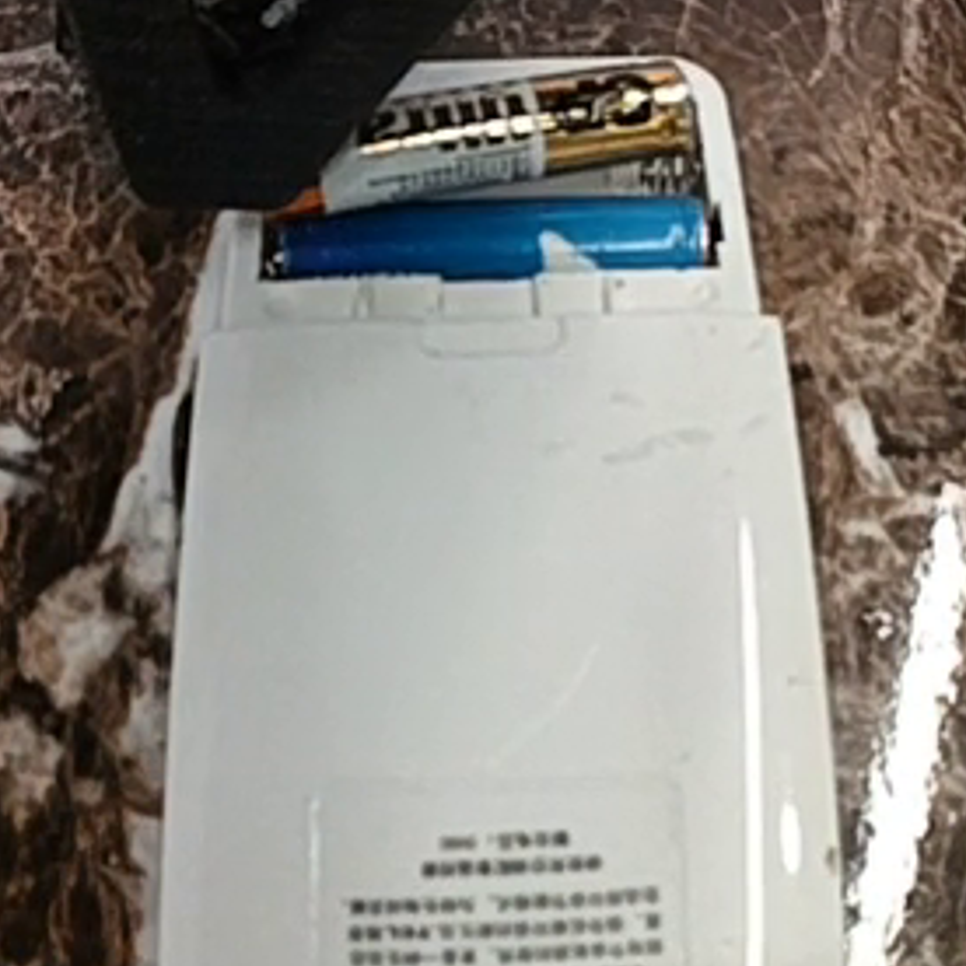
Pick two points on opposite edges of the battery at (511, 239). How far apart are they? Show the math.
Actual span ≈ 4.3 cm
Edges: (271, 239), (708, 239)
Span in pixels = 708 - 271 = 437 px
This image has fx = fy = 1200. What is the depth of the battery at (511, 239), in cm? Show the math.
Depth = focal length · actual span / span in pixels = 1200 · 4.3 / 437 = 11.8 cm
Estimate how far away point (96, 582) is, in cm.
11.7
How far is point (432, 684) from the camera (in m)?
0.095
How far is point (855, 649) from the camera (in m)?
0.112
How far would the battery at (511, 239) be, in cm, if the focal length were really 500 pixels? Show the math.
Depth = focal length · actual span / span in pixels = 500 · 4.3 / 437 = 4.9 cm
